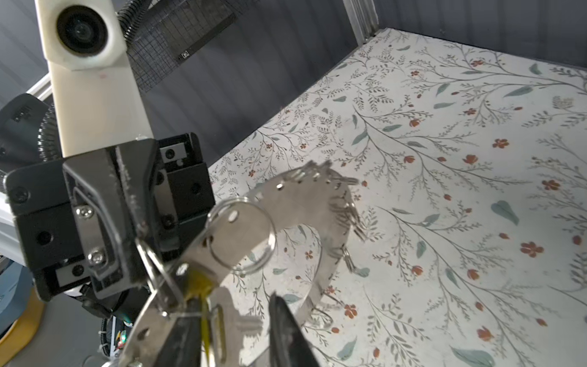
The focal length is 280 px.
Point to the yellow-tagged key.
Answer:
[225,319]

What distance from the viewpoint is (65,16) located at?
106mm

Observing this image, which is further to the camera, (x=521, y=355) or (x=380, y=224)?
(x=380, y=224)

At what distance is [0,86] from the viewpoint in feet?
1.526

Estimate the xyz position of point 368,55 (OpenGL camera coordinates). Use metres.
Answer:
(0.172, 0.288, -0.698)

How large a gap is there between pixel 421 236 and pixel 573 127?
22.0 cm

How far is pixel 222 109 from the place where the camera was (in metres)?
0.724

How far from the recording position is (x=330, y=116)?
0.632 m

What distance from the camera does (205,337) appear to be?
8.5 centimetres

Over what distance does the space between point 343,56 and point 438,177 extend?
49.2cm

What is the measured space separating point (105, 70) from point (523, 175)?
18.51 inches

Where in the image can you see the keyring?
(272, 241)

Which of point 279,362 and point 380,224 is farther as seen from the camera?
point 380,224

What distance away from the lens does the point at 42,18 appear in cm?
10.1

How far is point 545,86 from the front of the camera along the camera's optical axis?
1.540ft

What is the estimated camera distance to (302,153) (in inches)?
23.78

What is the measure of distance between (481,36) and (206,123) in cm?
60.0

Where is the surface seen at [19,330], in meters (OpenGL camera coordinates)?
(-0.647, -0.331, -0.597)

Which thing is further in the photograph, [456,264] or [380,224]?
[380,224]
